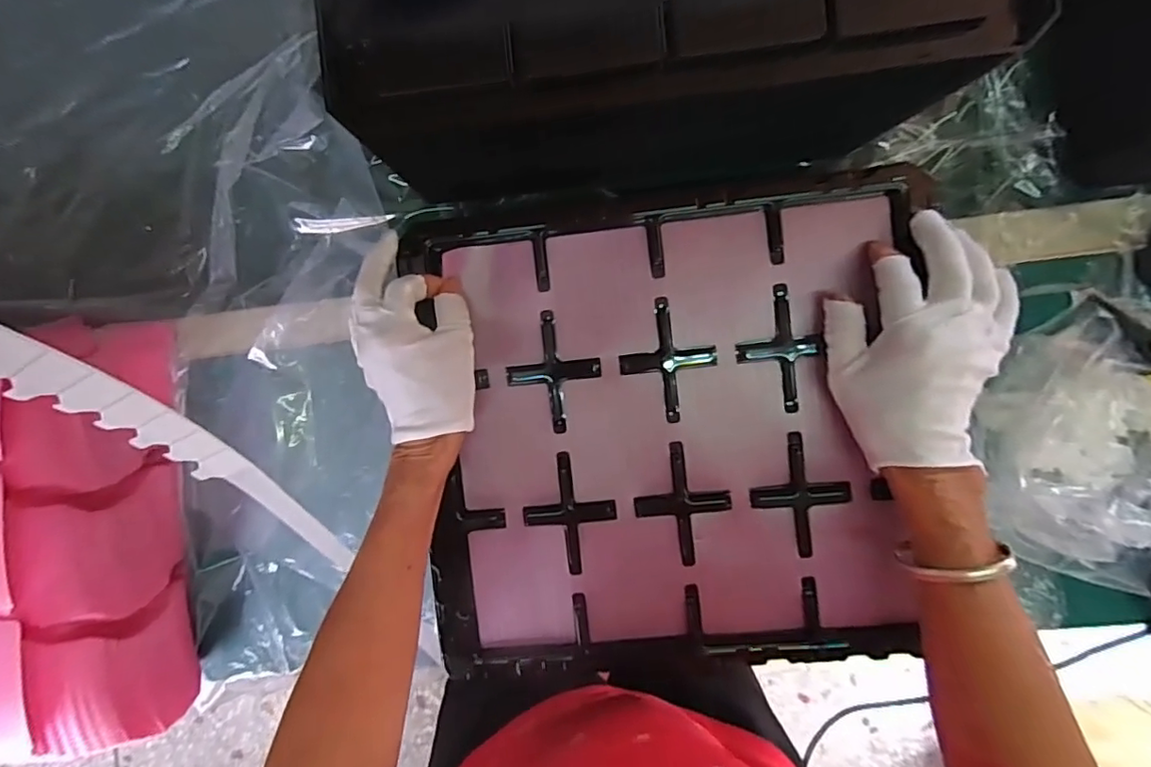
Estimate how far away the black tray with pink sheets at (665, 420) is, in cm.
39.1
